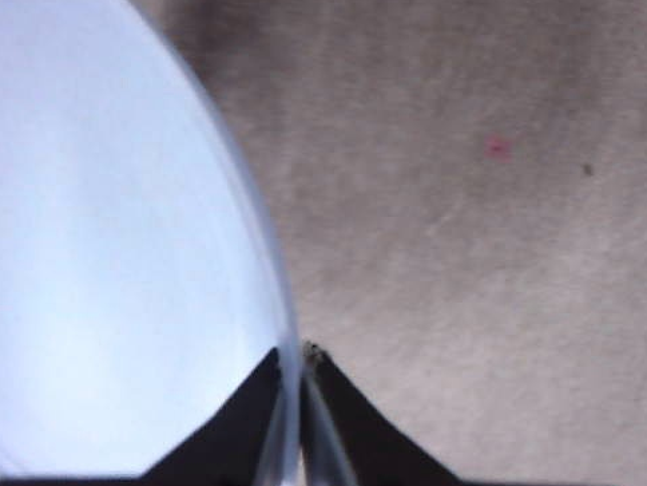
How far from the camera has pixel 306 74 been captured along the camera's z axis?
288mm

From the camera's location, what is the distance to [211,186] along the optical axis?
13.2cm

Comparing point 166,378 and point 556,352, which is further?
point 556,352

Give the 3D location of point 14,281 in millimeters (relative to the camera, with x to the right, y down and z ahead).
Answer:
(-84, 11, 162)

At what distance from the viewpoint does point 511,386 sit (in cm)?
27.5

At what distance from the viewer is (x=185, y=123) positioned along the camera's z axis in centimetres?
12.9

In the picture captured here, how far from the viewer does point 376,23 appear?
0.277 metres

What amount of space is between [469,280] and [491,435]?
0.072 m

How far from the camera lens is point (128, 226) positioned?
5.70 inches

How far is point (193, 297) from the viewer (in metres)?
0.144

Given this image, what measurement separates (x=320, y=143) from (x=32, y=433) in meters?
0.176

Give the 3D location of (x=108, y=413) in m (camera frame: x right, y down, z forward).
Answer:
(-0.059, 0.047, 0.163)

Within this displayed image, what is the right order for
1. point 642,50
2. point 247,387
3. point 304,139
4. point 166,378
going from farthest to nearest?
1. point 304,139
2. point 642,50
3. point 166,378
4. point 247,387

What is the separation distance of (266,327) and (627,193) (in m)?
0.187

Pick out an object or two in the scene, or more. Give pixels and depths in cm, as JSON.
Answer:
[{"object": "blue plate", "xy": [52, 236], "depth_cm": 15.4}]

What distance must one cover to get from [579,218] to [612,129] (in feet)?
0.127

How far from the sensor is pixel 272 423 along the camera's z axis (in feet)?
0.313

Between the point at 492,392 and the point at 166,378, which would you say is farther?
the point at 492,392
